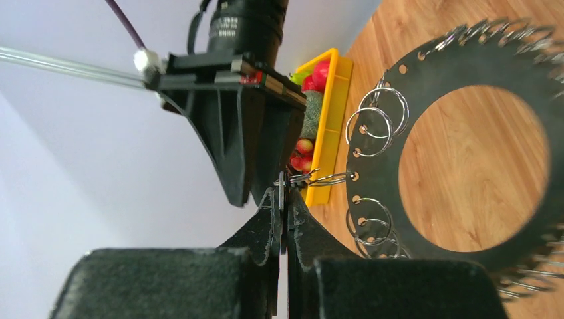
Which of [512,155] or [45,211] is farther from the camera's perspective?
[45,211]

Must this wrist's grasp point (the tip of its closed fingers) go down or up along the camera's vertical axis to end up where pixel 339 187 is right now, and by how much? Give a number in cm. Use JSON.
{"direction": "down", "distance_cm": 3.9}

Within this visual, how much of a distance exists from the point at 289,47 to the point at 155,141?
45.6cm

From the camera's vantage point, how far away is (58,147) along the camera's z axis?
0.709 m

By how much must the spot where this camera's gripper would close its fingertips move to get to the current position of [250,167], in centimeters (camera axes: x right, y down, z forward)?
(-2.3, -1.4, 4.3)

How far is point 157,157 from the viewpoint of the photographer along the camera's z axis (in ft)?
2.598

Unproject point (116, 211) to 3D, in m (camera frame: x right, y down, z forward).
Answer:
(-0.417, 0.119, 0.695)

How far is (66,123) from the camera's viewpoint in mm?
742

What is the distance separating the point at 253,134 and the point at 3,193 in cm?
75.4

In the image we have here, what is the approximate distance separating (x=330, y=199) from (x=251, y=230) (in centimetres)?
60.1

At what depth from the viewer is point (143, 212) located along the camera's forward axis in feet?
2.351

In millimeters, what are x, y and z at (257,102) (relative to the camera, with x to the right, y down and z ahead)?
(-19, -39, 189)

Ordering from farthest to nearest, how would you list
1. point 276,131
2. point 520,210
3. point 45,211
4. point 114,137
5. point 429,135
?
point 114,137 > point 45,211 > point 429,135 > point 520,210 > point 276,131

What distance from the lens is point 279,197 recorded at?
5.01 inches

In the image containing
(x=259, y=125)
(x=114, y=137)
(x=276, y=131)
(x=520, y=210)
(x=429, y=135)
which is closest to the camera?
(x=259, y=125)

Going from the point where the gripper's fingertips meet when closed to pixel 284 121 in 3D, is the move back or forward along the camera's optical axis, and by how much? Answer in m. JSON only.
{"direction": "forward", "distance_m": 0.069}

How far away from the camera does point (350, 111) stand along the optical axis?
653 millimetres

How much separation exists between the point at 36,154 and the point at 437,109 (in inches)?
34.25

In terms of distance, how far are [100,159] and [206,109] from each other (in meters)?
0.670

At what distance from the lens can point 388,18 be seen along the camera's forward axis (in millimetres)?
576

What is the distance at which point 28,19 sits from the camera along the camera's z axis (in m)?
0.722

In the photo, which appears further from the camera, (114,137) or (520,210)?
(114,137)

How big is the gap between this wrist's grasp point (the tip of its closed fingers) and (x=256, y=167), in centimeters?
7.6

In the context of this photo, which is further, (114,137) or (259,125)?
(114,137)

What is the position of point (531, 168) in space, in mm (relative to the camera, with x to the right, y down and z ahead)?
(254, 7, 295)

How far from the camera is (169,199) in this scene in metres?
0.753

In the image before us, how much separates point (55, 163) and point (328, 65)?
698 millimetres
